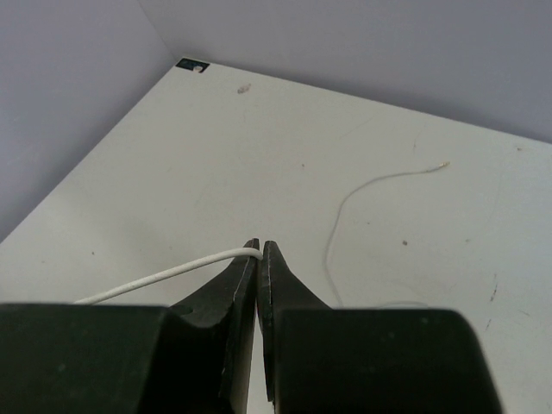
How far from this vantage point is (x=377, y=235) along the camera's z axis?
456 mm

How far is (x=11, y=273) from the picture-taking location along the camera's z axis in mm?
653

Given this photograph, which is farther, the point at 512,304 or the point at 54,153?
the point at 54,153

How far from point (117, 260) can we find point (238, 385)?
580mm

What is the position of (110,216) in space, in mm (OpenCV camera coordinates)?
(-318, 8, 646)

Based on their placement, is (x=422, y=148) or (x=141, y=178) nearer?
(x=422, y=148)

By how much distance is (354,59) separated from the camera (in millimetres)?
554

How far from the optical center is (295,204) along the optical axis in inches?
20.60

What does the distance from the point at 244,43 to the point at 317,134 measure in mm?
274

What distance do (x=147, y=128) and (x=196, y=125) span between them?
133 mm

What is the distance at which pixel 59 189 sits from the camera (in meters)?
0.746

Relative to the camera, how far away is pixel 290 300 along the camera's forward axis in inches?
3.30

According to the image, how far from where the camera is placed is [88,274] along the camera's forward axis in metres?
0.586

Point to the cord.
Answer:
(156, 278)

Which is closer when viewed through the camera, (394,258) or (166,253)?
(394,258)

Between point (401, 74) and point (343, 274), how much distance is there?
32.3 centimetres

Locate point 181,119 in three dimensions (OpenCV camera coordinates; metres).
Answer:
(-0.206, -0.201, 0.732)

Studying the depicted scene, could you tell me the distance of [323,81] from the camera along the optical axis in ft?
2.112
